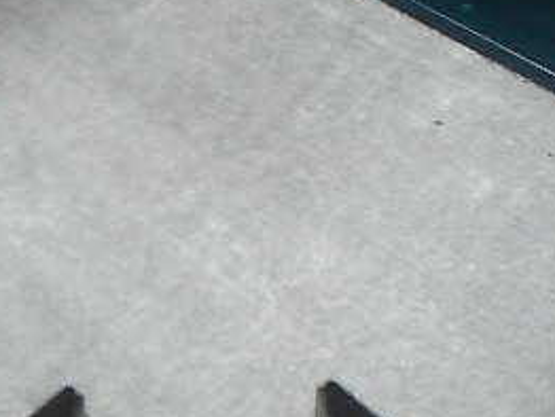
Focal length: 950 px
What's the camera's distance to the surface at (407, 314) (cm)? 28.7 cm.
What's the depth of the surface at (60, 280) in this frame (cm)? 30.5 cm.
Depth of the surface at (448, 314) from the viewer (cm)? 28.5 cm.
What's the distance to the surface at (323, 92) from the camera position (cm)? 31.7 cm.
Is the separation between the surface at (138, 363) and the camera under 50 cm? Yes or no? Yes.
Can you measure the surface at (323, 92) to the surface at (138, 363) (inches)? 4.2 in.
